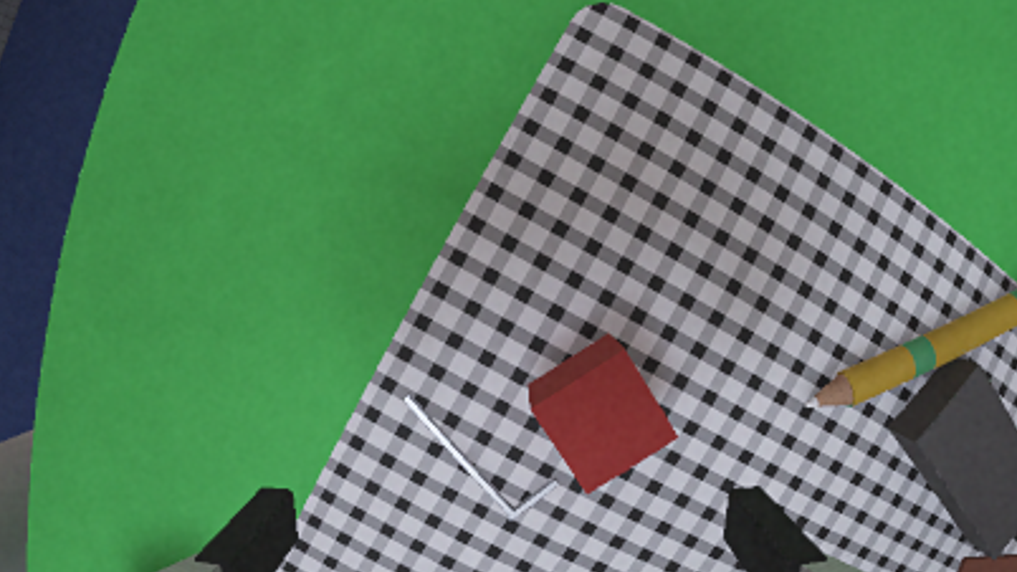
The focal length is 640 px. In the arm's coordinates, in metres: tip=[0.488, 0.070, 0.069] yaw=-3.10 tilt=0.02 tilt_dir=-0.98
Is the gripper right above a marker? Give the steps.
Marker: pixel (934, 348)
Where the gripper would land: (513, 426)
Offset right in the picture ~ 0.148 m
Offset up in the picture ~ 0.024 m
Picture right, in the arm's axes = (cos(yaw), sin(yaw)) = (cos(-3.10), sin(-3.10)) = (-0.999, -0.042)
Picture up, in the arm's axes = (-sin(yaw), cos(yaw)) = (0.042, -0.999)
Move = offset right * picture right + offset up * picture up = 0.148 * (-0.999, -0.042) + 0.024 * (0.042, -0.999) = (-0.147, -0.030) m
New position = tip + move = (0.488, 0.070) + (-0.147, -0.030) = (0.341, 0.040) m
Distance to move = sqrt((-0.147)**2 + (-0.030)**2) = 0.150 m
Lined up (within 0.02 m)? 0.150 >= 0.02, so no
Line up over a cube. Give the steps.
Cube: pixel (600, 413)
Where the gripper would land: (513, 426)
Offset right in the picture ~ 0.025 m
Offset up in the picture ~ 0.013 m
Picture right, in the arm's axes = (cos(yaw), sin(yaw)) = (cos(-3.10), sin(-3.10)) = (-0.999, -0.042)
Picture up, in the arm's axes = (-sin(yaw), cos(yaw)) = (0.042, -0.999)
Move = offset right * picture right + offset up * picture up = 0.025 * (-0.999, -0.042) + 0.013 * (0.042, -0.999) = (-0.024, -0.014) m
New position = tip + move = (0.488, 0.070) + (-0.024, -0.014) = (0.464, 0.056) m
Distance to move = sqrt((-0.024)**2 + (-0.014)**2) = 0.028 m
Already lined up (within 0.02 m)? 0.028 >= 0.02, so no
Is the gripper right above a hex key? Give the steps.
Hex key: pixel (474, 472)
Where the gripper would land: (513, 426)
Offset right in the picture ~ -0.013 m
Offset up in the picture ~ -0.014 m
Picture right, in the arm's axes = (cos(yaw), sin(yaw)) = (cos(-3.10), sin(-3.10)) = (-0.999, -0.042)
Picture up, in the arm's axes = (-sin(yaw), cos(yaw)) = (0.042, -0.999)
Move = offset right * picture right + offset up * picture up = -0.013 * (-0.999, -0.042) + (-0.014) * (0.042, -0.999) = (0.012, 0.015) m
New position = tip + move = (0.488, 0.070) + (0.012, 0.015) = (0.500, 0.085) m
Distance to move = sqrt(0.012**2 + 0.015**2) = 0.019 m
Lined up (within 0.02 m)? 0.019 < 0.02, so yes
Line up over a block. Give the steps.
Block: pixel (972, 454)
Where the gripper would land: (513, 426)
Offset right in the picture ~ 0.167 m
Offset up in the picture ~ -0.015 m
Picture right, in the arm's axes = (cos(yaw), sin(yaw)) = (cos(-3.10), sin(-3.10)) = (-0.999, -0.042)
Picture up, in the arm's axes = (-sin(yaw), cos(yaw)) = (0.042, -0.999)
Move = offset right * picture right + offset up * picture up = 0.167 * (-0.999, -0.042) + (-0.015) * (0.042, -0.999) = (-0.167, 0.008) m
New position = tip + move = (0.488, 0.070) + (-0.167, 0.008) = (0.321, 0.078) m
Distance to move = sqrt((-0.167)**2 + 0.008**2) = 0.167 m
Already lined up (within 0.02 m)? 0.167 >= 0.02, so no
